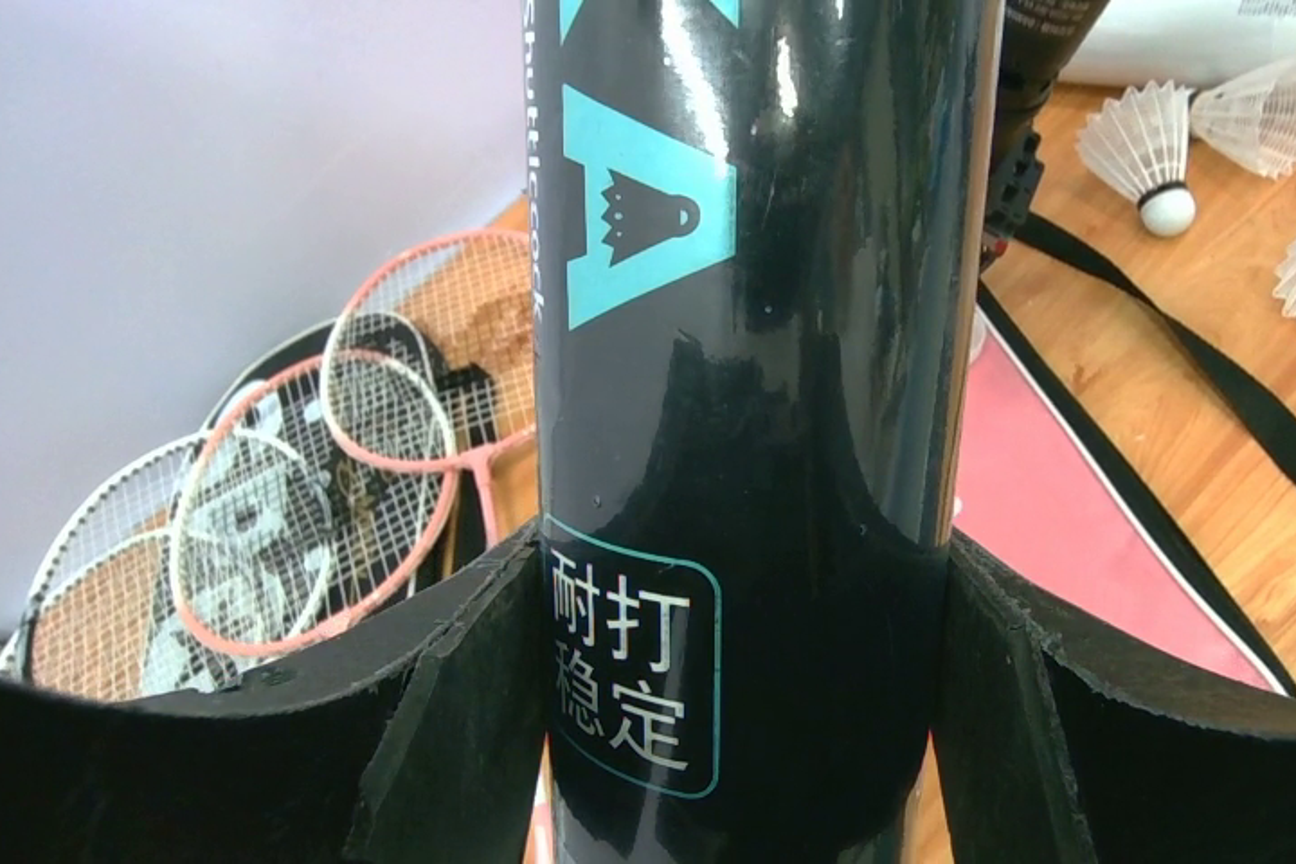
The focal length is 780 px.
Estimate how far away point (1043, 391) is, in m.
0.397
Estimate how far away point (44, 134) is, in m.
0.494
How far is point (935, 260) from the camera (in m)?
0.092
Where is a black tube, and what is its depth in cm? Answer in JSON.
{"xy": [760, 130], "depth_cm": 8.1}
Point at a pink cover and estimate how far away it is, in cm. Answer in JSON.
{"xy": [1041, 508], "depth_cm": 36.3}
